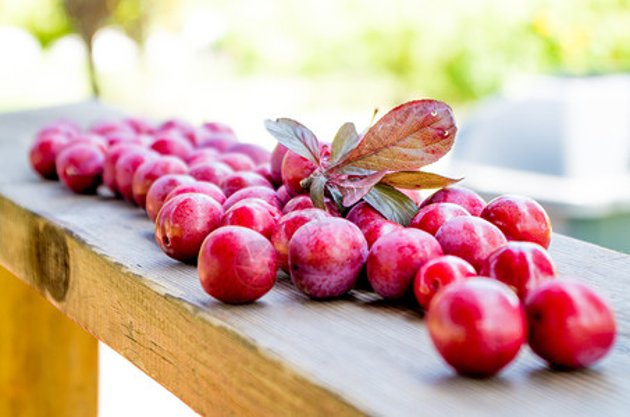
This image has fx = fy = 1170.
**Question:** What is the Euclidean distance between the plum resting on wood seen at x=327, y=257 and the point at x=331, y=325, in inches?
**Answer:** about 1.3 in

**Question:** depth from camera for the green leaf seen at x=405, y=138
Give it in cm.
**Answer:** about 55.0 cm

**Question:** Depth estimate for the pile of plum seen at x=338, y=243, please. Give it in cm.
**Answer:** about 50.1 cm

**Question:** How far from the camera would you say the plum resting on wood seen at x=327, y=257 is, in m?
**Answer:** about 0.496 m

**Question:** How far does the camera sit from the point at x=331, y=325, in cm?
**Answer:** about 47.8 cm

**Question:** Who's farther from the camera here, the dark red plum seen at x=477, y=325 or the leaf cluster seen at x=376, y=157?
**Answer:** the leaf cluster

